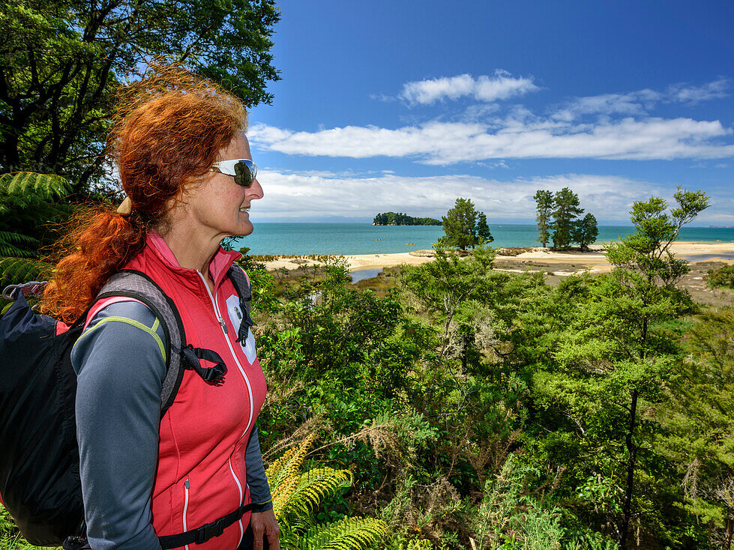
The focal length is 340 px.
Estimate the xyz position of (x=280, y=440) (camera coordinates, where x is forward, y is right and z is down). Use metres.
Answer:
(3.46, -0.87, 1.69)

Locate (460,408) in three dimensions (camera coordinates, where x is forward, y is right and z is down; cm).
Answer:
(692, 198, 278)

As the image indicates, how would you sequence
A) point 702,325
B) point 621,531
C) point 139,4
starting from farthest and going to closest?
point 702,325, point 621,531, point 139,4

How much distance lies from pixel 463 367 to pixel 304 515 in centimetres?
1203

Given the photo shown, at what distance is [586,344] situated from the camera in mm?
9558

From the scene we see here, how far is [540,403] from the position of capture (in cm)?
1128

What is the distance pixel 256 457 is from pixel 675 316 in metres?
12.4

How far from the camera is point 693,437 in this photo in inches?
376

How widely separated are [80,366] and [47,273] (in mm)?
878

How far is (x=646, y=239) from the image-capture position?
351 inches

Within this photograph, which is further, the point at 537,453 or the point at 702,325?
the point at 702,325

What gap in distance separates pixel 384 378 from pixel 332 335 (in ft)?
3.75

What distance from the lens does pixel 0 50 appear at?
6.43 metres

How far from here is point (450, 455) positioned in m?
5.21

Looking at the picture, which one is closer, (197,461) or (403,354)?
(197,461)

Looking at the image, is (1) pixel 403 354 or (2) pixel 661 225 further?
(2) pixel 661 225

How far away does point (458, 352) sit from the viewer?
33.6ft

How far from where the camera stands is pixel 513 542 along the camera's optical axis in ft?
11.9

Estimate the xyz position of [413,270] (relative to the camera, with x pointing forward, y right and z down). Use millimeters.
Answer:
(16048, 2286, -185)

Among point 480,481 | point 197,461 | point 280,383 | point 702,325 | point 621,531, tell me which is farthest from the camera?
point 702,325

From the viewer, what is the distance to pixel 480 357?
15018 millimetres

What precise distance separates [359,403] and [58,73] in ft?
38.8

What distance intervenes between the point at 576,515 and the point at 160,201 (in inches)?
519
